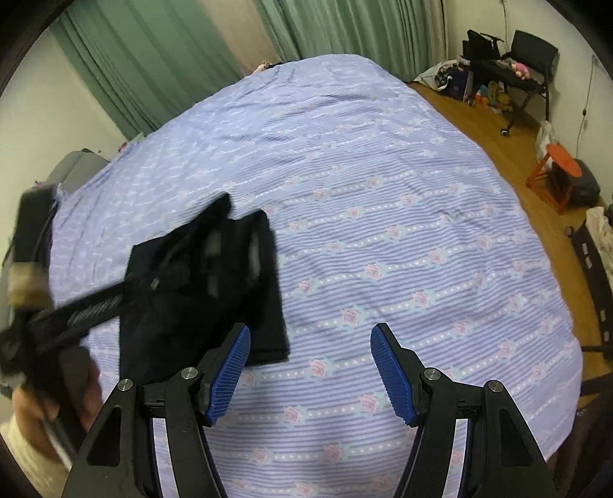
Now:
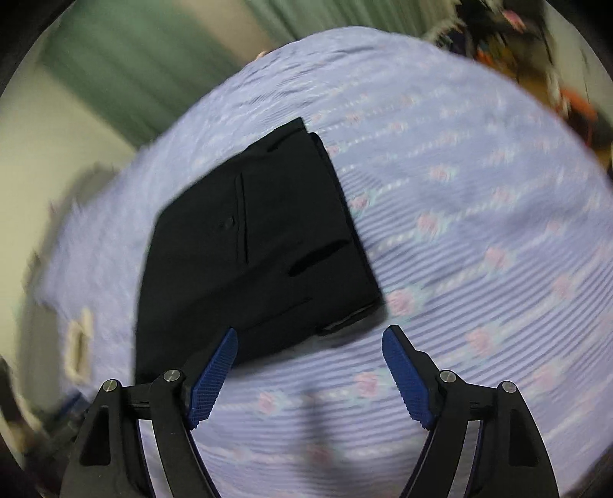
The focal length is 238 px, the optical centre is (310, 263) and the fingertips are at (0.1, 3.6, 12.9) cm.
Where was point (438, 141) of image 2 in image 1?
[384, 233]
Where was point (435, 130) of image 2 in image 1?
[385, 221]
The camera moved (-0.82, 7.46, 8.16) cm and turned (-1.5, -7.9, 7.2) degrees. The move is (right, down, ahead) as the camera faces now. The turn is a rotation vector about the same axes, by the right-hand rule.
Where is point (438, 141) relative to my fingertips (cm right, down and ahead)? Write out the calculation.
Match in image 1: (384, 233)
Lens distortion: too large to triangulate
Depth ~ 20.8 cm
Right of the camera ~ 14.1 cm
Down from the camera ~ -13.4 cm
From the fingertips = (right, down, depth) - fingertips = (14.1, -13.4, 20.8) - (0.1, 3.6, 12.9) = (14.0, -17.0, 7.9) cm
If I closed now, would that point be between the fingertips? no
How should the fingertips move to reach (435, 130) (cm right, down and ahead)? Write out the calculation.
Match in image 1: (385, 221)
Lens distortion: too large to triangulate
Depth ~ 21.6 cm
Right of the camera ~ 14.6 cm
Down from the camera ~ -15.4 cm
From the fingertips = (right, down, depth) - fingertips = (14.6, -15.4, 21.6) - (0.1, 3.6, 12.9) = (14.5, -19.0, 8.7) cm
If I closed now, would that point be between the fingertips? no
